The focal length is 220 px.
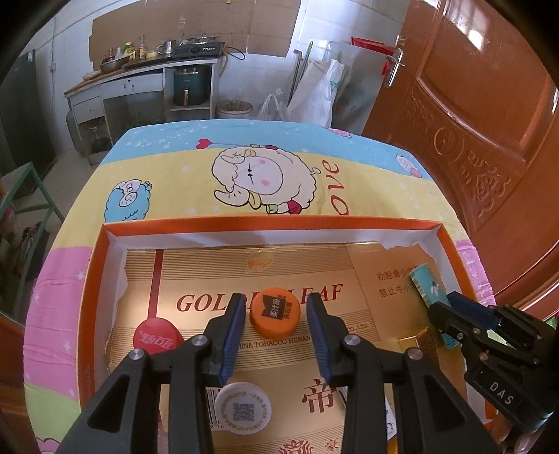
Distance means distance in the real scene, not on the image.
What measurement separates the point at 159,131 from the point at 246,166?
167 mm

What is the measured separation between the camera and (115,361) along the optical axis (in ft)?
0.292

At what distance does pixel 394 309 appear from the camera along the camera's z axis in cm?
14.0

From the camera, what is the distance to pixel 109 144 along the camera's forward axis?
1176mm

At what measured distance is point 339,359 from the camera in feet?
0.233

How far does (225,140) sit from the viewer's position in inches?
9.57

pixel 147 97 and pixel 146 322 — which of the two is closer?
pixel 146 322

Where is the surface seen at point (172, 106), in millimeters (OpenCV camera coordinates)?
(-729, -952, 1131)

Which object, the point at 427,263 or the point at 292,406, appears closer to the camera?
the point at 292,406

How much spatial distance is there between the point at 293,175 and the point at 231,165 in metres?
0.067

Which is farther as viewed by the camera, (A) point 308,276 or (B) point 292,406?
(A) point 308,276

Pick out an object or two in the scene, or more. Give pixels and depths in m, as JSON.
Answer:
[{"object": "red cap", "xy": [158, 338], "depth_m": 0.095}, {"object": "orange-rimmed box", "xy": [273, 222], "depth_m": 0.140}, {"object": "white QR-code cap", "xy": [244, 408], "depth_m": 0.082}, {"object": "orange bottle cap", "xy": [275, 312], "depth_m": 0.117}]

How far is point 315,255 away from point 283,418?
11.7 cm

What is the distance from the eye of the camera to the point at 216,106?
1.305 meters

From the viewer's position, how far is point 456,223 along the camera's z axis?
245 mm

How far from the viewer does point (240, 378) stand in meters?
0.102

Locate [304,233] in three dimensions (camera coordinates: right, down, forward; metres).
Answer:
(0.019, -0.007, 0.153)

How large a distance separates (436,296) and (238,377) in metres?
0.164
